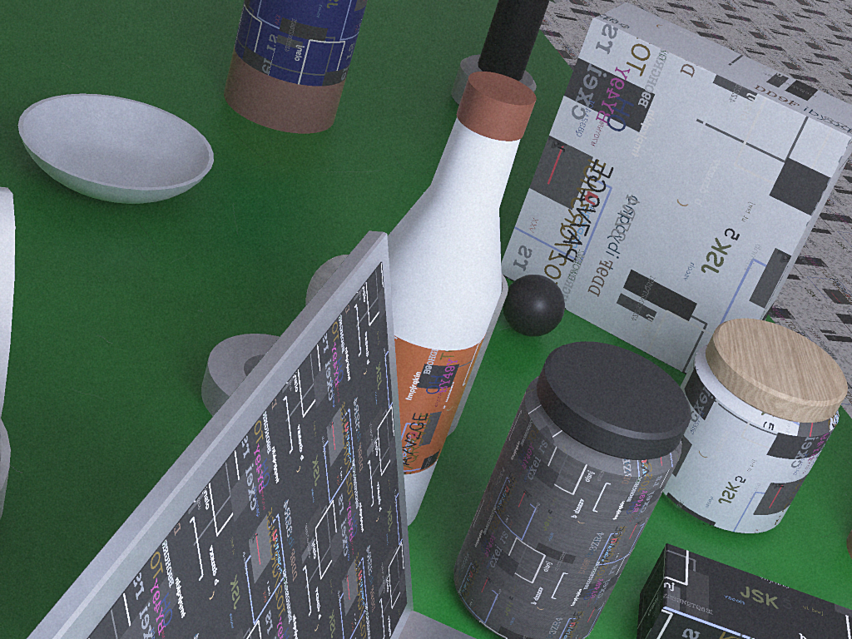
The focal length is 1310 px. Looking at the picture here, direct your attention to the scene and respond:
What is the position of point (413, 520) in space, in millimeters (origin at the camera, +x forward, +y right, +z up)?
(667, -6, -102)

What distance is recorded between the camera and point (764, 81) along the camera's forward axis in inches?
31.30

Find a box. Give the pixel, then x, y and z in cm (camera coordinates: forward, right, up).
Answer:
(676, 185), at (81.8, 15.6, 8.4)

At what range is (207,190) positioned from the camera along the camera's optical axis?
88.2 centimetres

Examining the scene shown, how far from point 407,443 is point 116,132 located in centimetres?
38.6

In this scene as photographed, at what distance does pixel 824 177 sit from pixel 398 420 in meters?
0.354

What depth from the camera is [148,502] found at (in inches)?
14.02

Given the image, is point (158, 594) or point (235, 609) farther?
point (235, 609)

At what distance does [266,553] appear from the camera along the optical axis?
42.5 cm

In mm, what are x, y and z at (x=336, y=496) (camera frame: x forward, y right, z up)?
(485, -33, -65)

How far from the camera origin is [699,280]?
2.735 feet

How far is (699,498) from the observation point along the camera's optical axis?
72.2 cm

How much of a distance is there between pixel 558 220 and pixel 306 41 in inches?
9.29

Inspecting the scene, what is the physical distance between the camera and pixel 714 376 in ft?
2.320

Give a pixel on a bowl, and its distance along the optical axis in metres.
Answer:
(115, 147), 0.885 metres

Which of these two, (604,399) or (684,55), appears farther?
(684,55)

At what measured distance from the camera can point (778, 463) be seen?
70.0 centimetres

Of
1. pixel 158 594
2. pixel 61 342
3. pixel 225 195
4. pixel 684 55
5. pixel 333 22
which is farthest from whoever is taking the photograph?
pixel 333 22

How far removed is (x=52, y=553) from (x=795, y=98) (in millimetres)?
497
